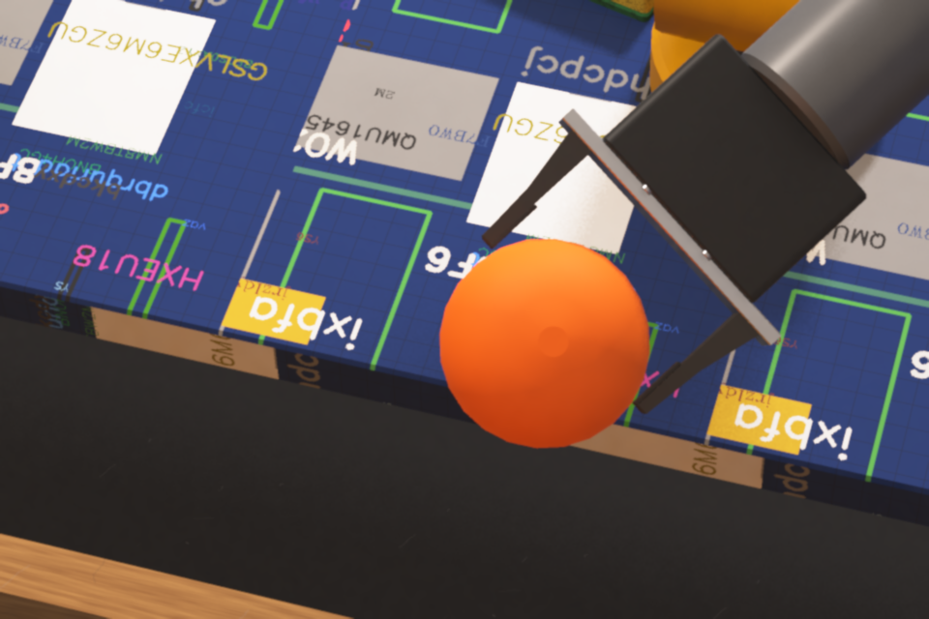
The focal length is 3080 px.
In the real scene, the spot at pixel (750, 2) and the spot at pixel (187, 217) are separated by 0.30 m, point to point.
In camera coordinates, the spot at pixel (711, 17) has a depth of 1.49 m.
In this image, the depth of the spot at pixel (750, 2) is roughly 1.48 m.
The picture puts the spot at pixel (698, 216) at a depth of 1.18 m.
